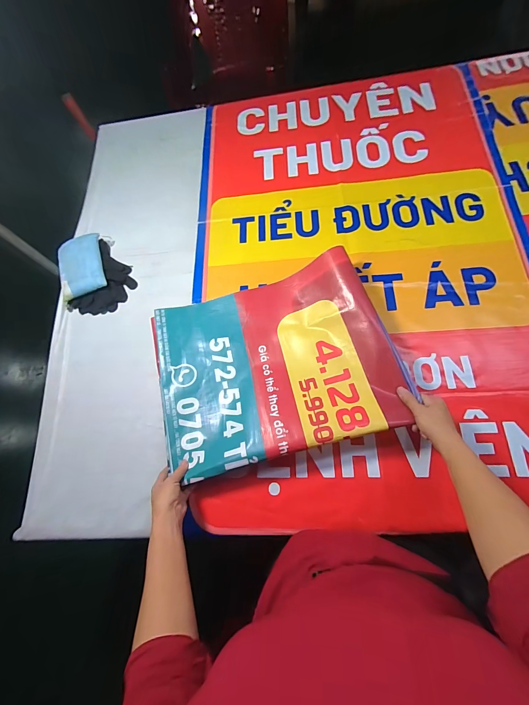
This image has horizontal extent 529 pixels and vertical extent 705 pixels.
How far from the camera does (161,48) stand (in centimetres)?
149.6

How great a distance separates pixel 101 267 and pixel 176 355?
1.086ft

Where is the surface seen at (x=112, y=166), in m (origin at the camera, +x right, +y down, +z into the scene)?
(-0.469, -0.571, 0.896)

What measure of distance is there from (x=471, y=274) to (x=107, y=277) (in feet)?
2.86

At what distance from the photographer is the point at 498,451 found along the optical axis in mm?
540

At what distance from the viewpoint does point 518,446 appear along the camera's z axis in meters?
0.54

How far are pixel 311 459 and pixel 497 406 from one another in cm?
37.3

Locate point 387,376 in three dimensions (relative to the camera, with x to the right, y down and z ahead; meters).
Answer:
(0.233, 0.046, 0.550)

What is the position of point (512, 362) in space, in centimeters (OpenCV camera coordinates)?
(50.4, 2.1, 59.0)

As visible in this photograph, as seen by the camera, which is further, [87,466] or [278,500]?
[87,466]

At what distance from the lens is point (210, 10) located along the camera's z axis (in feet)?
4.36

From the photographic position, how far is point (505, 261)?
0.65m

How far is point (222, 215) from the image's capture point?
0.80 m

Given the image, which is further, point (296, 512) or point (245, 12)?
point (245, 12)

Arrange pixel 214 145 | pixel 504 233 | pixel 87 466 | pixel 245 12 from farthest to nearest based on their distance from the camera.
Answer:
pixel 245 12 > pixel 214 145 > pixel 504 233 > pixel 87 466

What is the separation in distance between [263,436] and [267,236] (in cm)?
51.0

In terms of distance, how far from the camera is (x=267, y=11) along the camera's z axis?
4.162ft

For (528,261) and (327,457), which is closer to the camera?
(327,457)

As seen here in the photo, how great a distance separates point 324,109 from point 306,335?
2.469ft

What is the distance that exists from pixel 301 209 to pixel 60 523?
2.928ft

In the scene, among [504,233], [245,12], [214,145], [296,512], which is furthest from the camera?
[245,12]

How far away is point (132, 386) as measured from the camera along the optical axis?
686 millimetres

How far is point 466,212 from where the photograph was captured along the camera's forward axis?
0.70 metres
